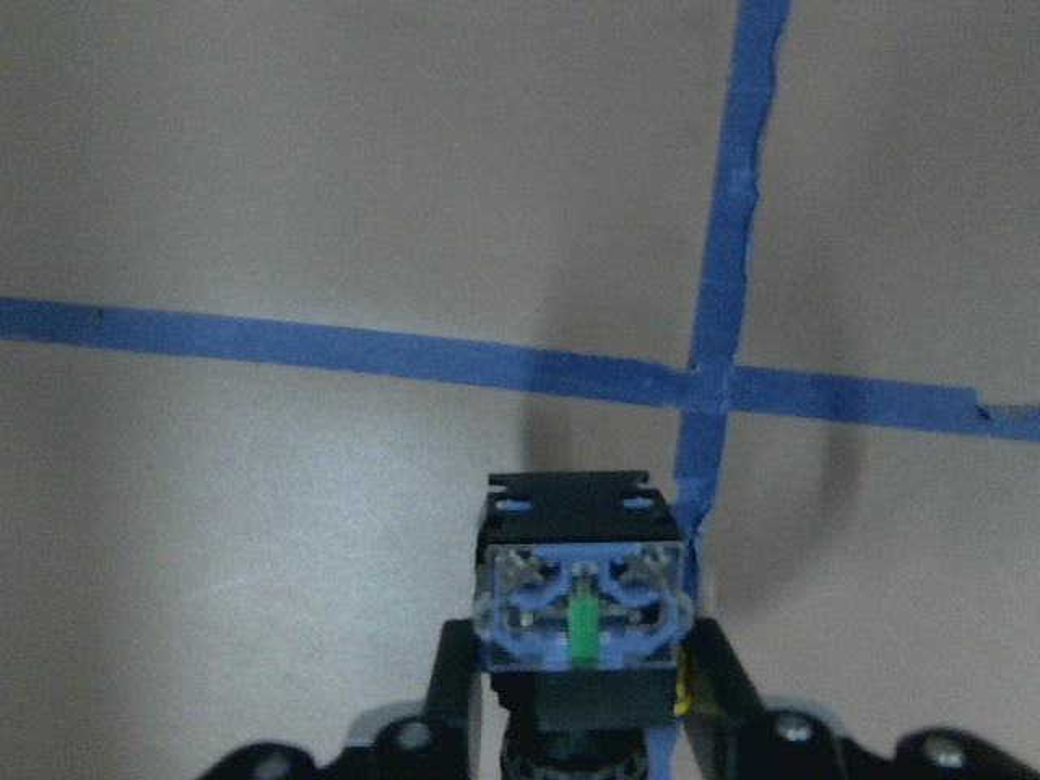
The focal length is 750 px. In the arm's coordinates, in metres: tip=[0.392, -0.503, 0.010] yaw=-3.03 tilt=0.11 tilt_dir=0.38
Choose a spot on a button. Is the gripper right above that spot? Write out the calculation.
Button: at (580, 605)
Spot straight below the gripper: (579, 664)
Offset right in the image: about 0.002 m
Offset up in the image: about 0.023 m
Image right, in the arm's axes = (cos(yaw), sin(yaw)) = (cos(-3.03), sin(-3.03)) = (-0.994, -0.111)
Image up, in the arm's axes = (-sin(yaw), cos(yaw)) = (0.111, -0.994)
Move = offset right * image right + offset up * image up = 0.002 * (-0.994, -0.111) + 0.023 * (0.111, -0.994) = (0.001, -0.023) m
New position = tip + move = (0.392, -0.503) + (0.001, -0.023) = (0.393, -0.526) m
Distance to move = sqrt(0.001^2 + (-0.023)^2) = 0.023 m
Lined up (within 0.02 m)? 0.023 >= 0.02, so no
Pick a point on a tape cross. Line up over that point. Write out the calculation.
Tape cross: at (710, 390)
Spot straight below the gripper: (579, 664)
Offset right in the image: about 0.029 m
Offset up in the image: about 0.057 m
Image right, in the arm's axes = (cos(yaw), sin(yaw)) = (cos(-3.03), sin(-3.03)) = (-0.994, -0.111)
Image up, in the arm's axes = (-sin(yaw), cos(yaw)) = (0.111, -0.994)
Move = offset right * image right + offset up * image up = 0.029 * (-0.994, -0.111) + 0.057 * (0.111, -0.994) = (-0.022, -0.060) m
New position = tip + move = (0.392, -0.503) + (-0.022, -0.060) = (0.370, -0.563) m
Distance to move = sqrt((-0.022)^2 + (-0.060)^2) = 0.064 m
Lined up already (within 0.02 m)? 0.064 >= 0.02, so no
